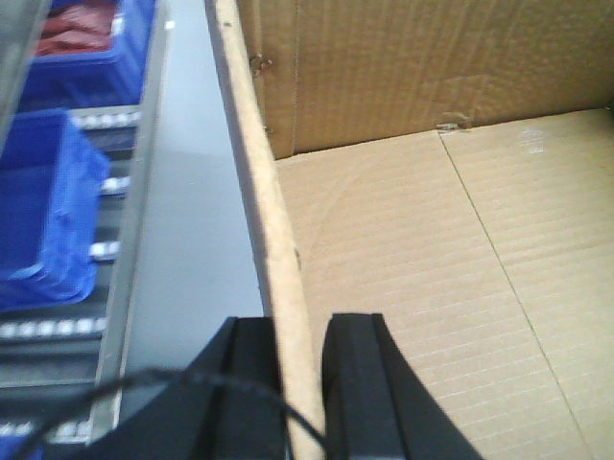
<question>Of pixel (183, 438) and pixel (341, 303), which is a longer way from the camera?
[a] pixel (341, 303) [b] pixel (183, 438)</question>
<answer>a</answer>
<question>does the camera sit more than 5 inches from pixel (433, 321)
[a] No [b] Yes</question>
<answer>b</answer>
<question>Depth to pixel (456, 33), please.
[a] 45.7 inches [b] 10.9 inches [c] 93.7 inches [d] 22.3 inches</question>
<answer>b</answer>
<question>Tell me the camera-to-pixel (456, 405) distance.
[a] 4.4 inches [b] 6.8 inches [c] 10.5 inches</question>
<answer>c</answer>
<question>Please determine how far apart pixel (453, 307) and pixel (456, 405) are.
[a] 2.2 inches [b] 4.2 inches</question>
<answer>a</answer>
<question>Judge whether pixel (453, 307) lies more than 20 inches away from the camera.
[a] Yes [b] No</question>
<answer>b</answer>
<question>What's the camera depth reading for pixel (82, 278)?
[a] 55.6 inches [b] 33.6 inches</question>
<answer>b</answer>
